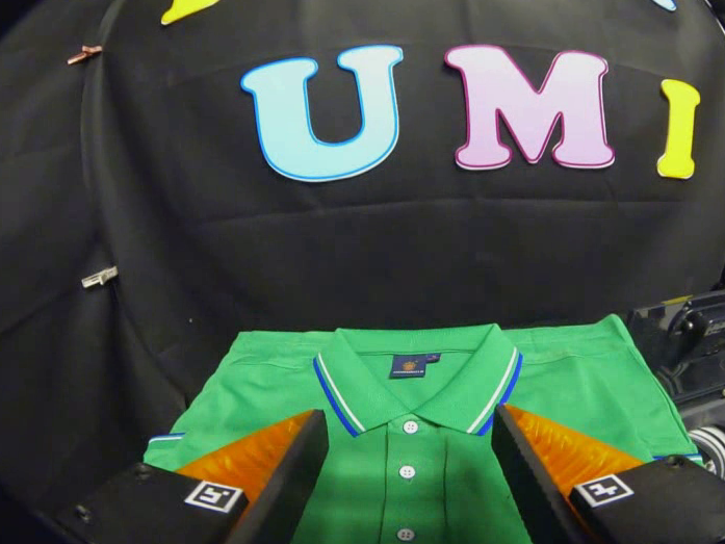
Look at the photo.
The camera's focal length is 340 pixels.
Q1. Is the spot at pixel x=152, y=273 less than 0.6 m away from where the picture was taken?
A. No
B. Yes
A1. A.

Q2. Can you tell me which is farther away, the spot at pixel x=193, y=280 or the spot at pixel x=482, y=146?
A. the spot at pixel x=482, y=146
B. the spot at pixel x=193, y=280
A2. B.

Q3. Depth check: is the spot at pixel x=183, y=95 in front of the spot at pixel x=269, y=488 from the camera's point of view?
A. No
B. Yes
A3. A.

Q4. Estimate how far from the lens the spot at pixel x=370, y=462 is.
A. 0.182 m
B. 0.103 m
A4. A.

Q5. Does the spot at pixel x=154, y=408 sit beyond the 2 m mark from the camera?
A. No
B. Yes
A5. A.

